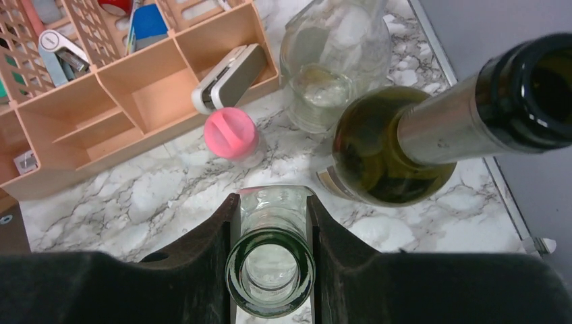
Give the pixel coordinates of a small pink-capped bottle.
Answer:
(231, 133)

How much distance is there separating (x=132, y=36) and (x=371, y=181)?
0.335m

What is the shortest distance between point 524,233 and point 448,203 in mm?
127

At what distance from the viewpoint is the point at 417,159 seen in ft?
0.415

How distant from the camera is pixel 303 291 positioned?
0.107 metres

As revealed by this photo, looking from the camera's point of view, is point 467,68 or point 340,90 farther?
point 467,68

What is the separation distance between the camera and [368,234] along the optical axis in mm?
353

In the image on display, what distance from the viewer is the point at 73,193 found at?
0.351m

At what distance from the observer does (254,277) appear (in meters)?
0.108

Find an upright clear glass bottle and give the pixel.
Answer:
[271,270]

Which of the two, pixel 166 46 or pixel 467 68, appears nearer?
pixel 166 46

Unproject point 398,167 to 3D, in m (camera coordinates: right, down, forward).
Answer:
(0.055, 0.002, 0.146)

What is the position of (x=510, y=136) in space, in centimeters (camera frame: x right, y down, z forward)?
(5.6, -0.7, 7.2)

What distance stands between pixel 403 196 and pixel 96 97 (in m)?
0.315

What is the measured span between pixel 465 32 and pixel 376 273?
42.6 centimetres

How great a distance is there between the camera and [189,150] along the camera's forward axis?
1.170 ft

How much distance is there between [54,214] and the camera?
1.145 ft

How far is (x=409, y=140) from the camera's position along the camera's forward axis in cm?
12.3

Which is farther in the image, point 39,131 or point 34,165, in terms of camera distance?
point 34,165

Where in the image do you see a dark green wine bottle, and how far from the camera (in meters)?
(398,142), 0.137 meters
